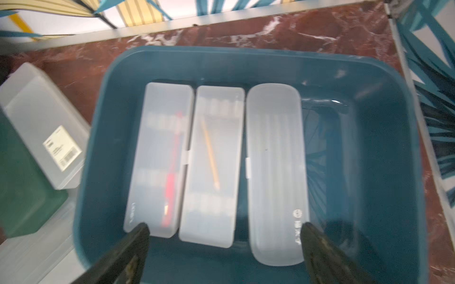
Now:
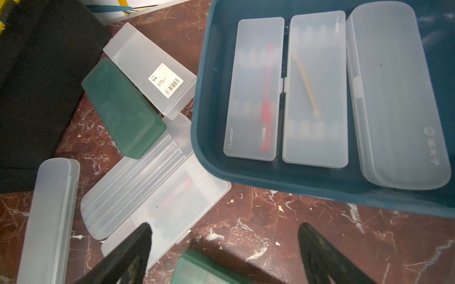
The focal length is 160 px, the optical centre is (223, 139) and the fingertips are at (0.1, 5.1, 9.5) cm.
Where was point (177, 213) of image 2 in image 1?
out of view
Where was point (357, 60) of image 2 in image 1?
[249, 142]
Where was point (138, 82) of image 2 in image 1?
[31, 145]
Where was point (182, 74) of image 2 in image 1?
[81, 143]
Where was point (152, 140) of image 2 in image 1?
[45, 216]
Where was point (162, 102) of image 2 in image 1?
[56, 175]
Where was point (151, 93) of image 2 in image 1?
[44, 161]
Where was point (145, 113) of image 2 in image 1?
[36, 187]
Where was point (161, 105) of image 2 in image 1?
[55, 179]
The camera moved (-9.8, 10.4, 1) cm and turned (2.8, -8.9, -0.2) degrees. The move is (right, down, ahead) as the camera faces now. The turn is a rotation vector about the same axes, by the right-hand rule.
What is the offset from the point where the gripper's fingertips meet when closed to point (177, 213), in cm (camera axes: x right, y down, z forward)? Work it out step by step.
In image 1: out of view, so can't triangulate
Depth ≈ 21.6 cm
Right of the camera ≈ -6.2 cm
Down from the camera ≈ 9.3 cm
Offset = (right, down, depth) - fingertips = (-6.2, 9.3, 21.6) - (0.1, 5.1, 9.5) = (-6.3, 4.2, 12.1) cm
If I closed now, would that point be between the fingertips? no
